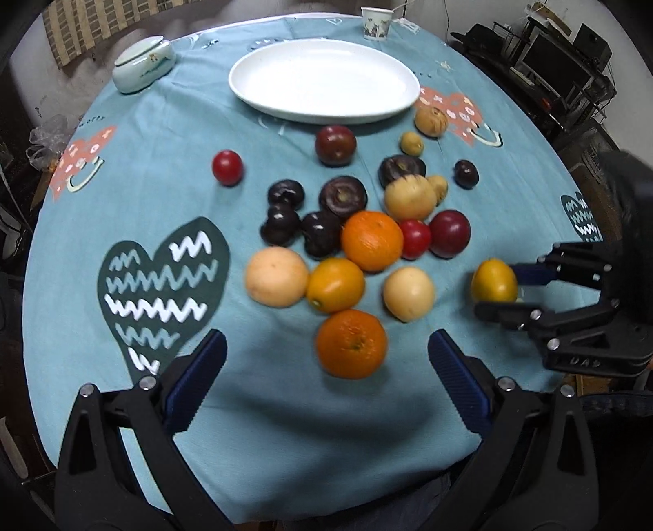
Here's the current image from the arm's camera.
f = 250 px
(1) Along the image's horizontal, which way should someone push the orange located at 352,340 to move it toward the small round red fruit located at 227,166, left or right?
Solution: Left
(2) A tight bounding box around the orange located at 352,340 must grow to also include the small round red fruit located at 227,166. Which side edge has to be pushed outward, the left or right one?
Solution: Left
